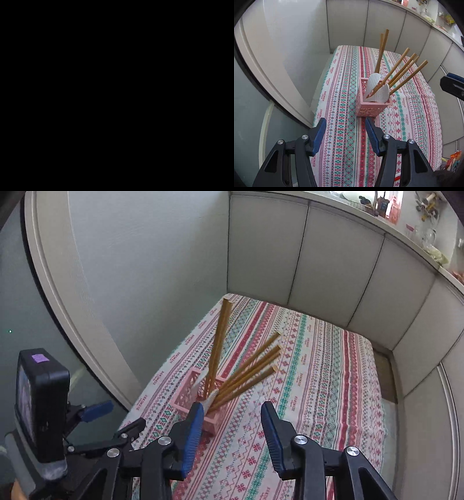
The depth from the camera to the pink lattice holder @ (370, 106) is 197 millimeters.
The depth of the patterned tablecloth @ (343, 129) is 248 millimeters.
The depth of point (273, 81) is 140 millimeters.
